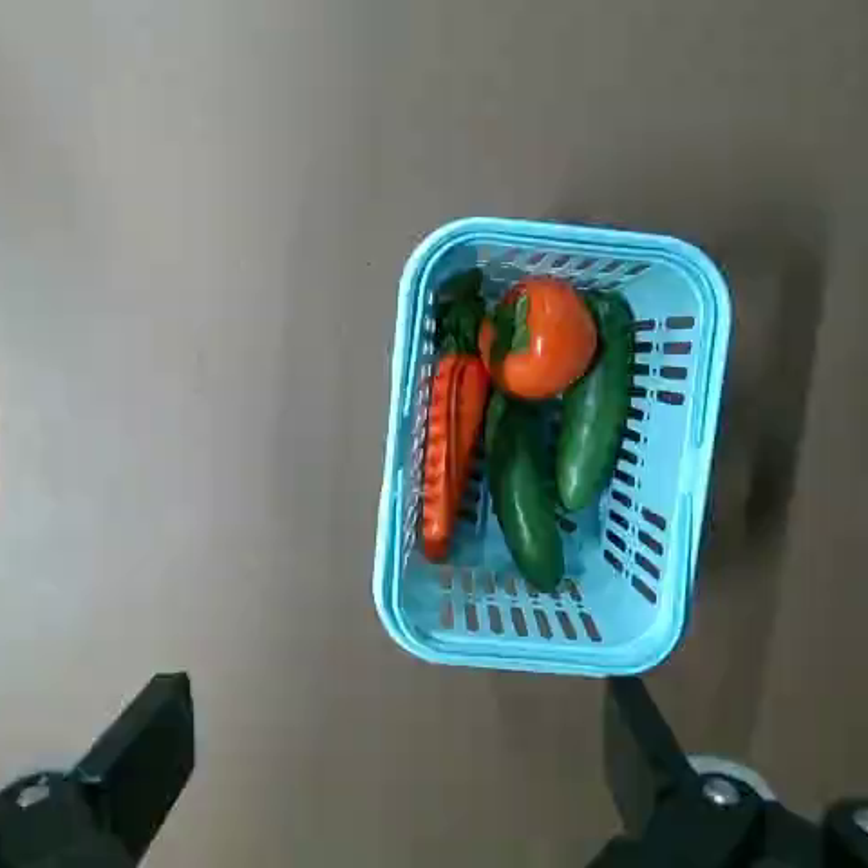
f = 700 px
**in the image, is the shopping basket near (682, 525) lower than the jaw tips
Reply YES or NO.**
NO

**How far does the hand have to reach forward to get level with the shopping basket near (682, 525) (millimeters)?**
286mm

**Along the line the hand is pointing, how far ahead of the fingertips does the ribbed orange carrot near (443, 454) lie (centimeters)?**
38.5cm

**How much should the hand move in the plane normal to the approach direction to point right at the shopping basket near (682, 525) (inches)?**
right by 6.3in / down by 1.4in

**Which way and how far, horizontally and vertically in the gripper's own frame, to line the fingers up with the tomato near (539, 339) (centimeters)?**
right by 7.5cm / up by 8.3cm

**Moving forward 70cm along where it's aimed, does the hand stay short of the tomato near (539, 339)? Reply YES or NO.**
NO

